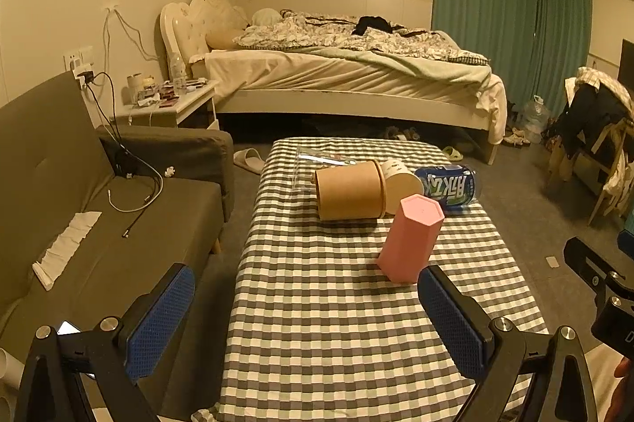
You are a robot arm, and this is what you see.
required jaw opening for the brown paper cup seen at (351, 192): 9 centimetres
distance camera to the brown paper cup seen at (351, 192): 35 centimetres
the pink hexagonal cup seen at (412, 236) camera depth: 27 centimetres
